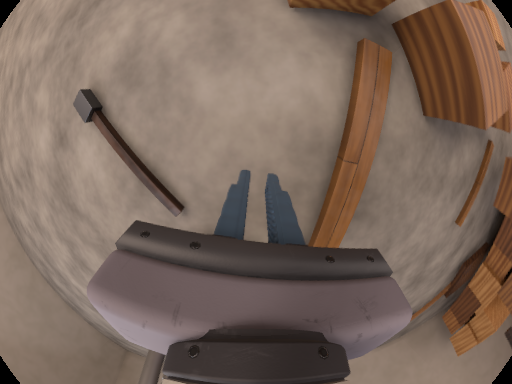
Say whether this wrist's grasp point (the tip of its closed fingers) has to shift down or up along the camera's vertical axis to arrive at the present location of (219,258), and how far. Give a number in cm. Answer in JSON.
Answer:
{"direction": "down", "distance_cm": 3.7}

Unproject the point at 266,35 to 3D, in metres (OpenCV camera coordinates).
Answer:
(0.025, -0.367, 0.318)

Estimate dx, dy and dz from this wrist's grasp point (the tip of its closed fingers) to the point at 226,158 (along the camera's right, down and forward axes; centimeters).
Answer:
(-7.6, -7.2, 24.3)

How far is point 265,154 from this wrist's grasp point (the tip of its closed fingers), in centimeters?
25.1

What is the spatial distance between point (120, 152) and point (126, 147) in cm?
2.3

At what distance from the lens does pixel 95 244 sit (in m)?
0.620

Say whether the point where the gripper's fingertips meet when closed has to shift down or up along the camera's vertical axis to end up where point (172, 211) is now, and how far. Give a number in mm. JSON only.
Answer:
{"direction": "down", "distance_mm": 68}

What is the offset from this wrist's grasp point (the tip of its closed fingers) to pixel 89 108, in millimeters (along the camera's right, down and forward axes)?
(-482, -229, 123)

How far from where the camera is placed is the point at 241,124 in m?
0.415

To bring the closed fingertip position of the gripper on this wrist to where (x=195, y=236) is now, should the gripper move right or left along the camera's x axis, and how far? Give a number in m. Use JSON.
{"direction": "left", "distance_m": 0.028}

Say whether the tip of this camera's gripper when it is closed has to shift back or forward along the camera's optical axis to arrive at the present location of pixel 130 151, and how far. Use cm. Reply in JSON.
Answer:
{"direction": "forward", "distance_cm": 22.1}

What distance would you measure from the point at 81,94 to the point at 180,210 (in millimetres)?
492

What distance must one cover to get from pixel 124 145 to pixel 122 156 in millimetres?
32

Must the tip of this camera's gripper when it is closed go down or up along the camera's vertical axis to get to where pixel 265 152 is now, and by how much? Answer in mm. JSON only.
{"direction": "up", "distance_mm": 85}

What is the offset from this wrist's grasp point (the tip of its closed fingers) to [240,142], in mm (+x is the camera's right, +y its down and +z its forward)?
(-40, -108, 225)

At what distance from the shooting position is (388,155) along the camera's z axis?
43.1 cm

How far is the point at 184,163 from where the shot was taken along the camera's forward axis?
45.7 centimetres

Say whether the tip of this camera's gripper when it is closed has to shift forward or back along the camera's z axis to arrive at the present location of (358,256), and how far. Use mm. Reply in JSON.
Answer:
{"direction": "back", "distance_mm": 132}

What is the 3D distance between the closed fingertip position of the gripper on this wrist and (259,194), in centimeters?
28.4

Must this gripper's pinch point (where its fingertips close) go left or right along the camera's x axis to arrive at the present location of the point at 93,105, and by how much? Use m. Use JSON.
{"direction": "left", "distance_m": 0.475}
